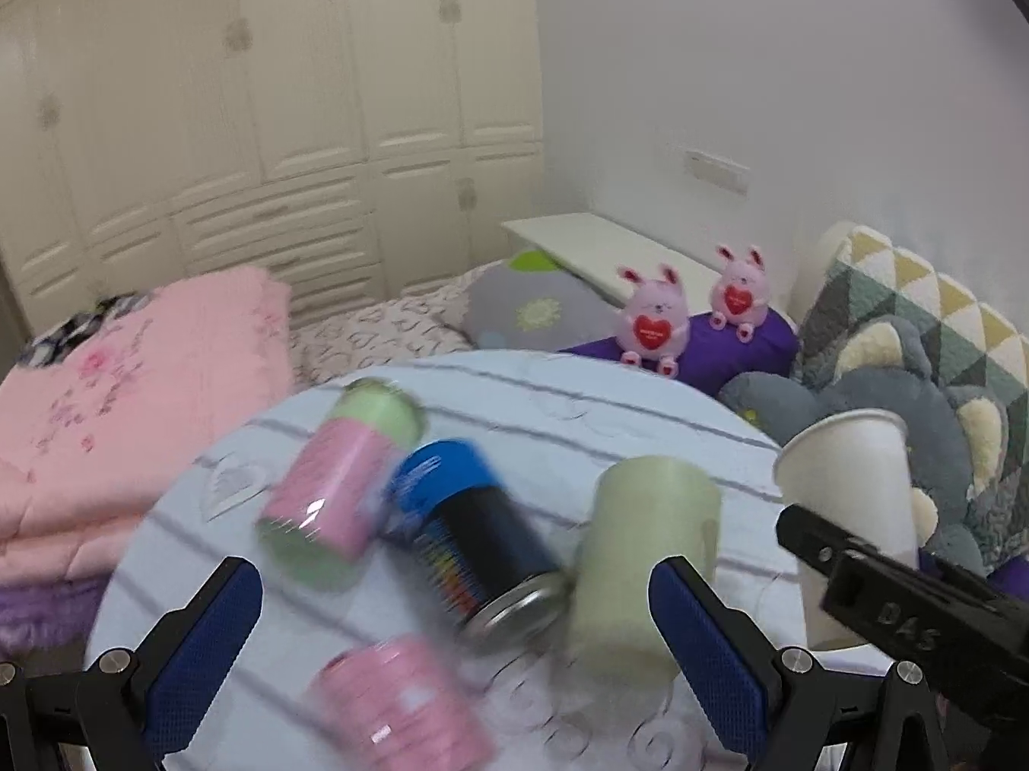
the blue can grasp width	5.7 centimetres
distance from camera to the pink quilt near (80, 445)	65.0 centimetres
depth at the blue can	20.5 centimetres
